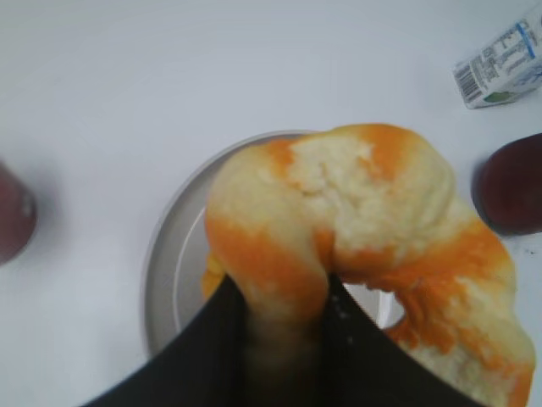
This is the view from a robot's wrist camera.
<question>Let me know the depth of the beige plate at pixel (164, 262). (Unit: millimetres) Reply in plain English.</question>
<answer>I'd estimate 246 mm.</answer>
<question>Could you work out the distance between the spot at (139, 52) and the spot at (2, 228)? (Unit: millimetres) Reply in plain English.</question>
<answer>Straight line: 147 mm.</answer>
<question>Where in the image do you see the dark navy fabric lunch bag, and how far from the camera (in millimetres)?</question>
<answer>I can't see the dark navy fabric lunch bag here.</answer>
